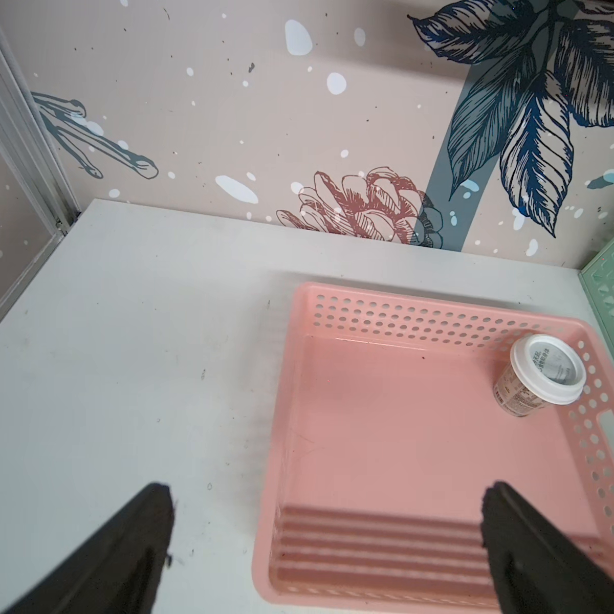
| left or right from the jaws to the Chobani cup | right |
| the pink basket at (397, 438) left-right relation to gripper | right |
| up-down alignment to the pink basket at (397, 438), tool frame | 8.0 in down |
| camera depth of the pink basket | 14.5 in |
